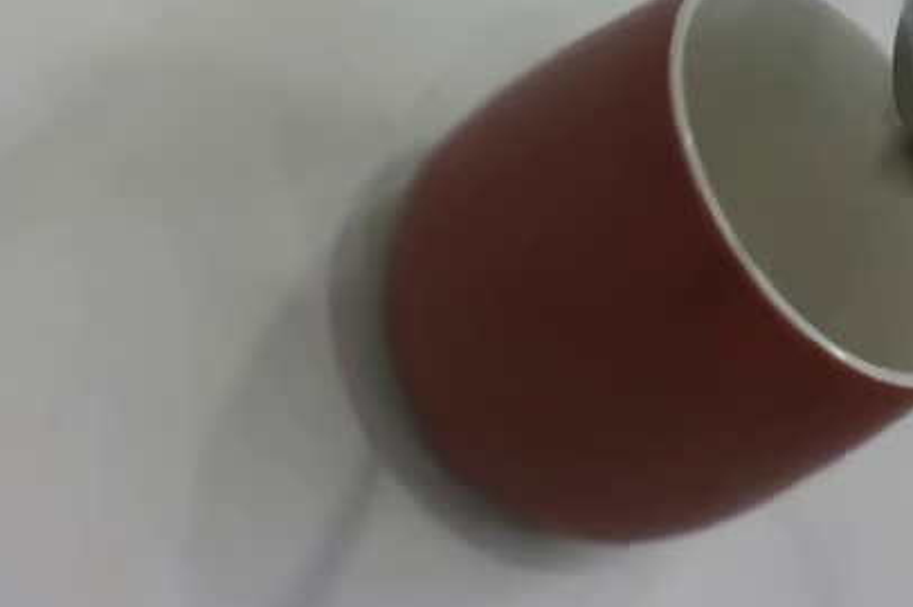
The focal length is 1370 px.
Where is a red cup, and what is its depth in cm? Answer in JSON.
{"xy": [682, 275], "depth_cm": 20.8}
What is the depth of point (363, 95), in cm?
29.1
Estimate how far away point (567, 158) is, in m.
0.220
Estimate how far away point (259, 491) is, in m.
0.236
